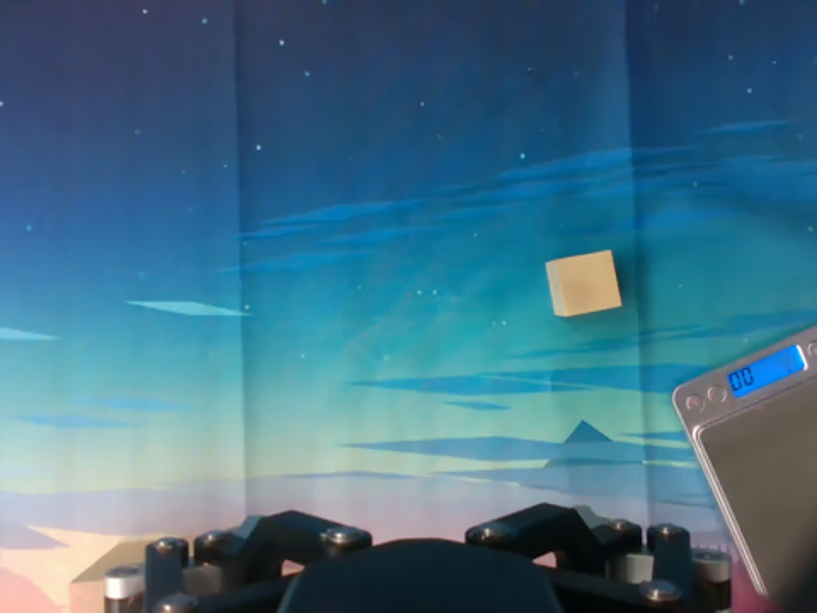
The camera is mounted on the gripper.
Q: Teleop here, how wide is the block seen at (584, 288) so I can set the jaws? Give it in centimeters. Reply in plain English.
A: The block seen at (584, 288) has a width of 3.6 centimetres.
